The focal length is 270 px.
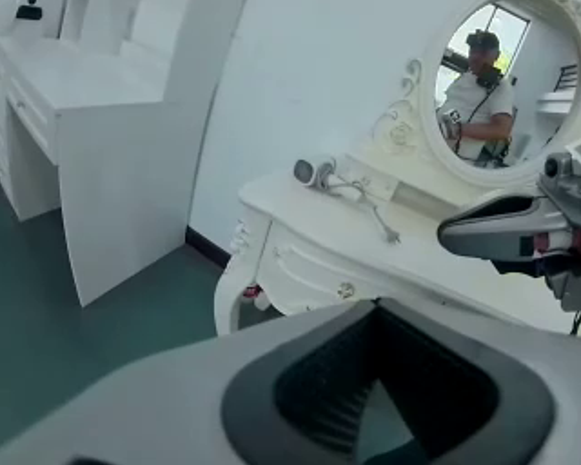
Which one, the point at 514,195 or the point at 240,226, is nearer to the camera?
the point at 514,195

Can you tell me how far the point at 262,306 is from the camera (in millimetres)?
1315

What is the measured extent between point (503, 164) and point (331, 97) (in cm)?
63.4

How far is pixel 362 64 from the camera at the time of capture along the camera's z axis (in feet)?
2.49

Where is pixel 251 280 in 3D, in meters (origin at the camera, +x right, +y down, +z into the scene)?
(-0.099, 0.122, 0.725)

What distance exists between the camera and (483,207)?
0.21 metres

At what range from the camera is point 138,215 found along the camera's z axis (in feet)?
3.65

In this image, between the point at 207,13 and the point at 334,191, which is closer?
the point at 334,191

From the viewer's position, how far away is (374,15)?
2.193 ft

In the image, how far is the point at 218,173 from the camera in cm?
123.6

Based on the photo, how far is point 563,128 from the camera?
0.53 m

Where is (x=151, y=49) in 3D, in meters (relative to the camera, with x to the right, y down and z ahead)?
(-0.723, -0.827, 1.133)

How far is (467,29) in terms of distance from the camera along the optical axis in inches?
22.24

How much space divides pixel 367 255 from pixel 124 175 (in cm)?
87.3

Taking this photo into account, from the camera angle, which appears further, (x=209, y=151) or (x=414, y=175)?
(x=209, y=151)

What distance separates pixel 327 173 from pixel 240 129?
1.896ft

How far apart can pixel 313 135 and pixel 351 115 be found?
0.534 feet

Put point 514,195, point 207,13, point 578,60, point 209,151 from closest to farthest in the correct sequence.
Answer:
point 514,195 < point 578,60 < point 207,13 < point 209,151

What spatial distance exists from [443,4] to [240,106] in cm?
83.7

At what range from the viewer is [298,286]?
626mm

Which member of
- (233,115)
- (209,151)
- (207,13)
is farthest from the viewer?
(209,151)

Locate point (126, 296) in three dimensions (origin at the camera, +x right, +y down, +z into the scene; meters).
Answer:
(-0.708, 0.291, 1.179)

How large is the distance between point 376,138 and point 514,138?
461 mm
